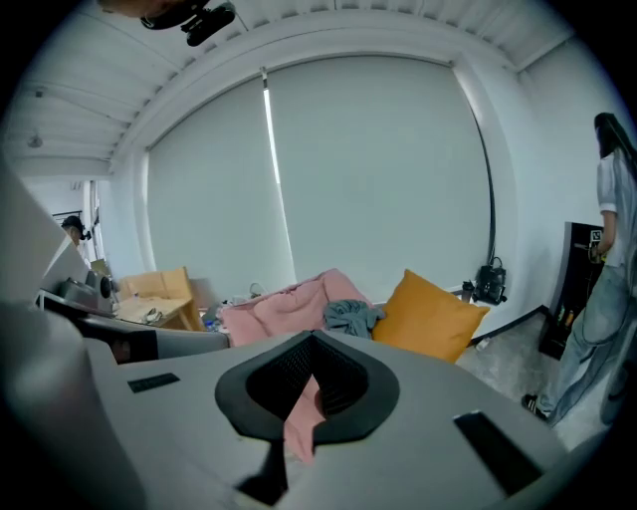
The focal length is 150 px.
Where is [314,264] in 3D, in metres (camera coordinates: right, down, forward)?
(-0.026, 0.068, 1.054)

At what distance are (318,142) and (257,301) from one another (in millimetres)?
1035

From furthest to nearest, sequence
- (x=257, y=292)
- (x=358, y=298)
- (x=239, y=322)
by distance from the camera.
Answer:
(x=257, y=292)
(x=358, y=298)
(x=239, y=322)

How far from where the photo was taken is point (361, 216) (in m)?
0.965

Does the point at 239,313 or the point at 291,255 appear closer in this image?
the point at 239,313

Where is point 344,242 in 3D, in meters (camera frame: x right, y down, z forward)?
(0.184, -0.083, 1.008)

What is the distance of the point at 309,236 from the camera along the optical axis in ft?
3.323

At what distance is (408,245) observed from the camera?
3.256 feet

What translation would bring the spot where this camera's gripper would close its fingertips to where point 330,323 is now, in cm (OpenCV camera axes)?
(6.5, 24.8, 51.9)

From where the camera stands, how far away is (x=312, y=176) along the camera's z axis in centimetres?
93.1

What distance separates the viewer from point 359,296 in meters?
0.743

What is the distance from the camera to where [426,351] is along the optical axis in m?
0.402

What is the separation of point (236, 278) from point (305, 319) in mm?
824

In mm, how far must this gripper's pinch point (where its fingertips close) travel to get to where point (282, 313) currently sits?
574

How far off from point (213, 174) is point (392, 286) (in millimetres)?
1678

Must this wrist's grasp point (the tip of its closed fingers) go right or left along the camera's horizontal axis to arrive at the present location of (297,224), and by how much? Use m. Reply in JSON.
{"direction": "left", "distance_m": 0.133}

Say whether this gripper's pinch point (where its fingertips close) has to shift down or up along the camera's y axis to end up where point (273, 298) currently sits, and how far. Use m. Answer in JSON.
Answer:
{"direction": "down", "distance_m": 0.143}

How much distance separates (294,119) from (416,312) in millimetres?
1364

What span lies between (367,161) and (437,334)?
1023 millimetres

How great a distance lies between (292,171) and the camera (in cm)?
93.4

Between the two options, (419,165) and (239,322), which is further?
(419,165)

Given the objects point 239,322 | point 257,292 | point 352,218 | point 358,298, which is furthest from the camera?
point 257,292

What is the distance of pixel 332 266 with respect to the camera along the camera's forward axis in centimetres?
105.1

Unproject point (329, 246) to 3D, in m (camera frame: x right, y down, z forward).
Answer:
(0.083, -0.056, 1.019)

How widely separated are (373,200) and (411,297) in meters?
0.668

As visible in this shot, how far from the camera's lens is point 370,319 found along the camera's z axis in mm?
562

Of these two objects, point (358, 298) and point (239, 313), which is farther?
point (358, 298)
